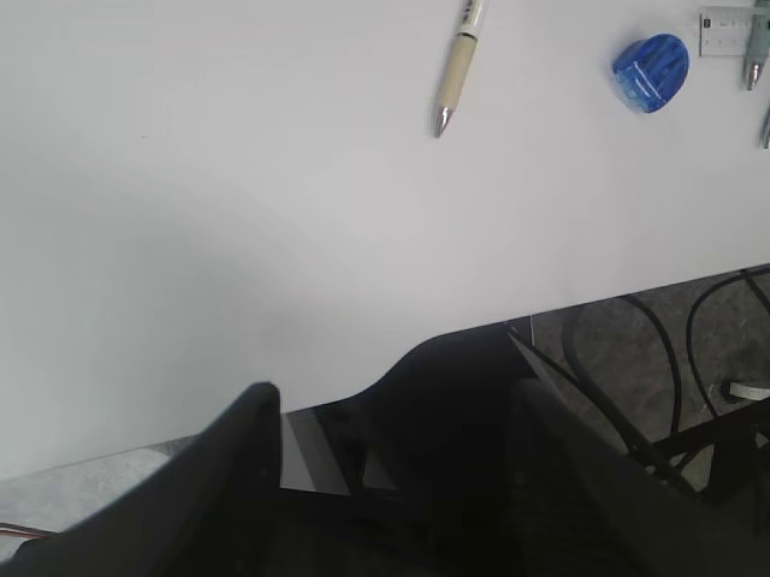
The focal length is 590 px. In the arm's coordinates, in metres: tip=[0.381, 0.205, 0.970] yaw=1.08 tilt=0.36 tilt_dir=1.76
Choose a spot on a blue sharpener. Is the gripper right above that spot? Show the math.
Blue sharpener: at (650, 72)
Where the gripper would land: (284, 275)
Gap right in the picture ~ 0.208 m
Gap up in the picture ~ 0.111 m
Picture right, in the arm's axes = (cos(yaw), sin(yaw)) = (cos(1.08), sin(1.08)) = (0.471, 0.882)
Picture up, in the arm's axes = (-sin(yaw), cos(yaw)) = (-0.882, 0.471)
Move = gap right * picture right + gap up * picture up = 0.208 * (0.471, 0.882) + 0.111 * (-0.882, 0.471) = (0.000, 0.236) m
New position = tip + move = (0.381, 0.205) + (0.000, 0.236) = (0.381, 0.441) m
Distance to move = sqrt(0.000**2 + 0.236**2) = 0.236 m
Lined up (within 0.02 m)? 0.236 >= 0.02, so no
